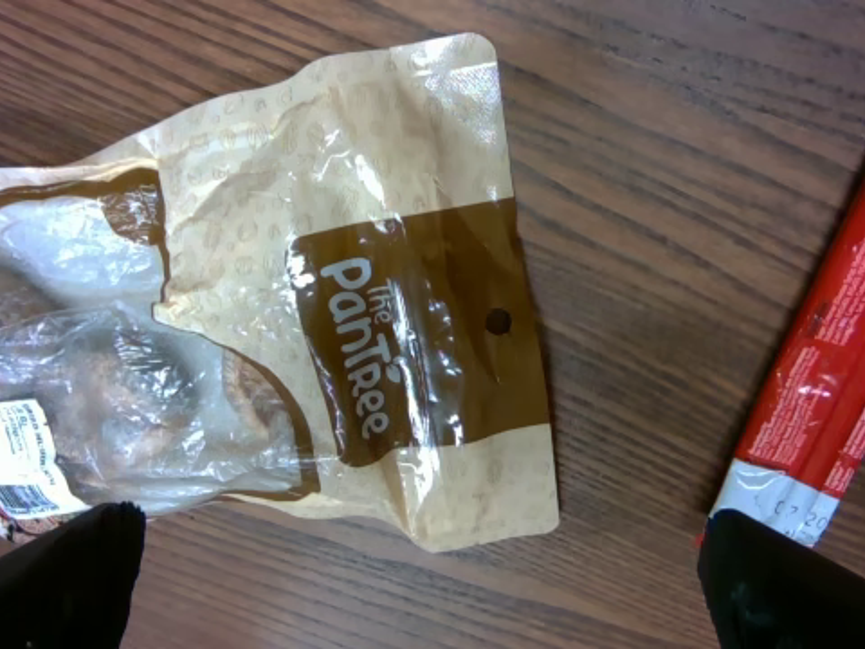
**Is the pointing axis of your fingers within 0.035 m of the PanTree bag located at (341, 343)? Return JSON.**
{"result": true}

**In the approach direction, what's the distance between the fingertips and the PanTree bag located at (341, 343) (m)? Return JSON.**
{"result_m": 0.073}

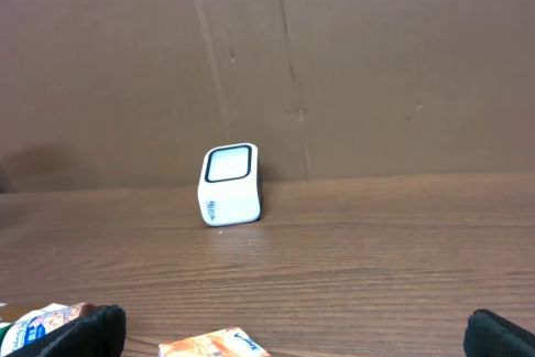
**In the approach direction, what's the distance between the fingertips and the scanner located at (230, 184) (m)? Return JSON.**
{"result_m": 0.406}

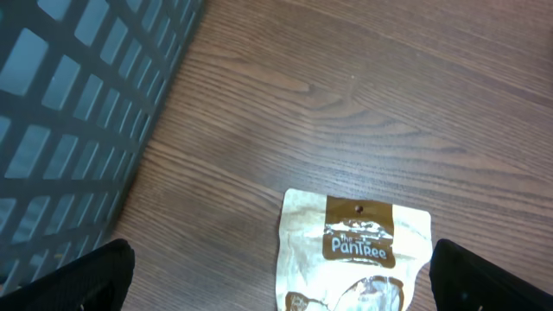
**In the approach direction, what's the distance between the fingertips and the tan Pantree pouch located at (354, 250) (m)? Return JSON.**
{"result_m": 0.134}

